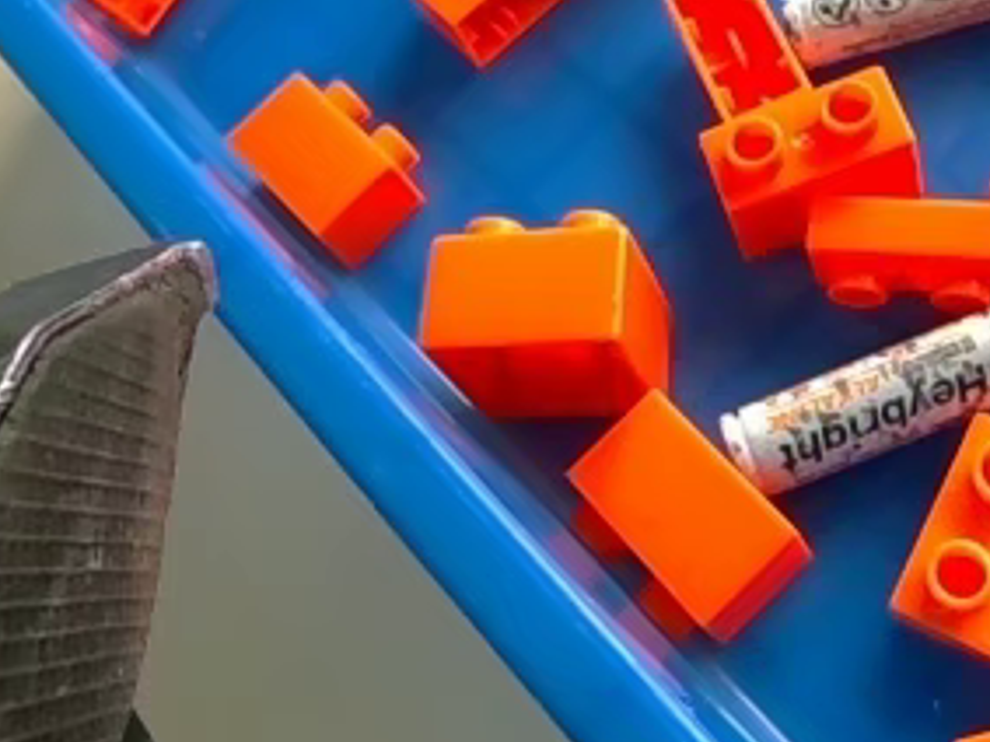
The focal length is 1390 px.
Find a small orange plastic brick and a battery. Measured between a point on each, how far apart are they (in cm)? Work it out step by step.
Small orange plastic brick: at (306, 141), depth ≈ 23.6 cm
Battery: at (890, 400), depth ≈ 18.8 cm
Offset across the image ≈ 9.6 cm
Depth offset = 23.6 − 18.8 = 4.8 cm
Total distance = √(offset across the image² + depth offset²) = √(9.6² + 4.8²) = 10.7 cm
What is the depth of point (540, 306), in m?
0.191
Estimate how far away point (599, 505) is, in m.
0.189
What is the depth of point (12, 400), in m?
0.071
